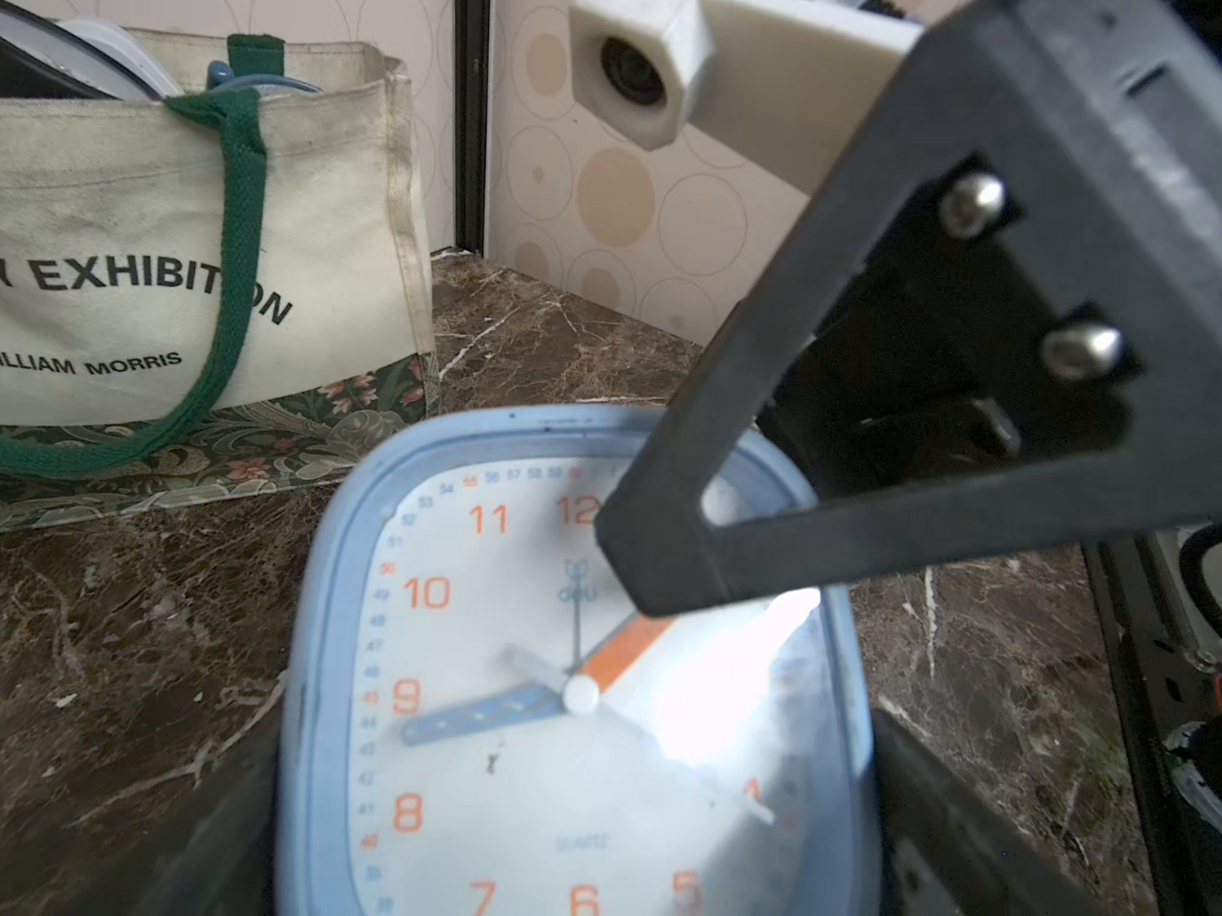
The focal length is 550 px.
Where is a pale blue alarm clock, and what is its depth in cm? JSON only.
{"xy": [540, 755], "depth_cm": 7.6}
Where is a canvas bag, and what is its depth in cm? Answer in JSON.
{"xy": [35, 238], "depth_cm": 21.2}
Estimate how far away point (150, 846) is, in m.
0.07
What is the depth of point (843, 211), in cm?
7.3
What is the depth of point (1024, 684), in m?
0.33
